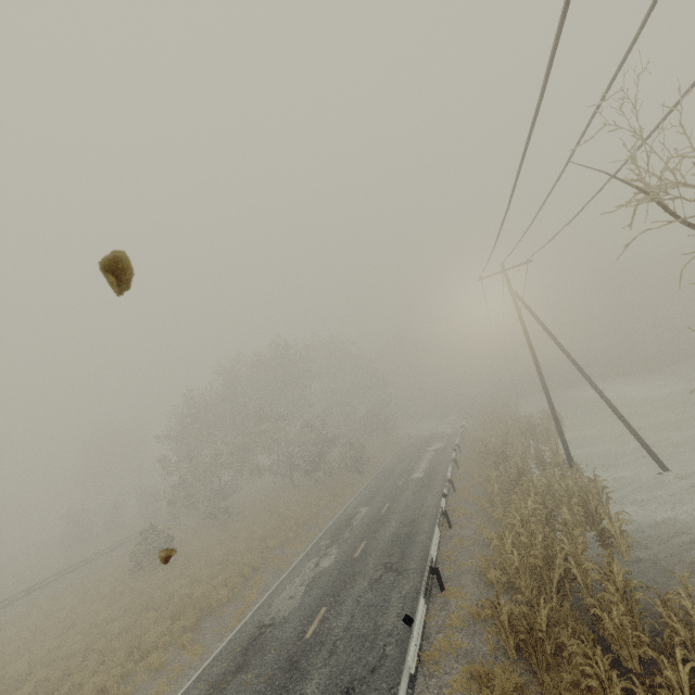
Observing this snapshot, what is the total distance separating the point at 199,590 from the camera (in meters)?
17.2

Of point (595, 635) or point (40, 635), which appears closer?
point (595, 635)

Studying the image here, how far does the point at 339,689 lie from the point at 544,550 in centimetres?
707

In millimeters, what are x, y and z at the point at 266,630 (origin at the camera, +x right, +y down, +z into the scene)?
(-2927, 10233, 12570)

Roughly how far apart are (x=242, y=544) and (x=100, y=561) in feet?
50.1

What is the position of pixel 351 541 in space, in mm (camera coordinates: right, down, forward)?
(198, 10119, 18141)

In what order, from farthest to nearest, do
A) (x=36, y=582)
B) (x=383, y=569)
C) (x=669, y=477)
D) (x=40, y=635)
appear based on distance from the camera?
(x=36, y=582)
(x=40, y=635)
(x=669, y=477)
(x=383, y=569)

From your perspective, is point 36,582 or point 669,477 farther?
point 36,582

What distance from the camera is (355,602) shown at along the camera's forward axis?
12.6 meters

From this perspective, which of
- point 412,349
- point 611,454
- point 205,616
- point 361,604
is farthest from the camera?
point 412,349

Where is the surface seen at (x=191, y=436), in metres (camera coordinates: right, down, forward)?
(-13.29, 7.55, 29.64)

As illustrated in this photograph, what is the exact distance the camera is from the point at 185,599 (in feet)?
55.7

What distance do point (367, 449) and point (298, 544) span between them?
26.4 m

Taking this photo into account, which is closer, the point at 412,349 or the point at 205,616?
the point at 205,616

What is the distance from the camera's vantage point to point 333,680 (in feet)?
30.8

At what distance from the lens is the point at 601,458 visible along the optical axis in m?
21.2

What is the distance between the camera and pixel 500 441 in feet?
87.4

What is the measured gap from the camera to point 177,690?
36.6 feet

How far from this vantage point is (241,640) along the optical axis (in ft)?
41.0

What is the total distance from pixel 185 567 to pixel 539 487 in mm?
21157

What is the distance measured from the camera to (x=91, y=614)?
1831 cm
